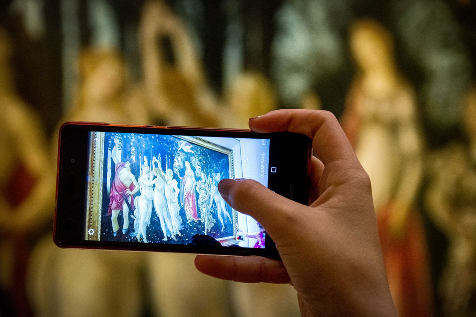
1. What's the biggest dimension of the smartphone at (169, 186) (centimeters)? Tell me briefly.
Roughly 14.1 cm.
2. What distance is the smartphone at (169, 186) from the camera at (centimeters)? Tell me briefly.
The depth is 19.3 cm.
3. Estimate the smartphone at (169, 186)'s real width, not how big it looks in the image. Measure in centimeters. Tell me briefly.
Best guess: 7.0 cm.
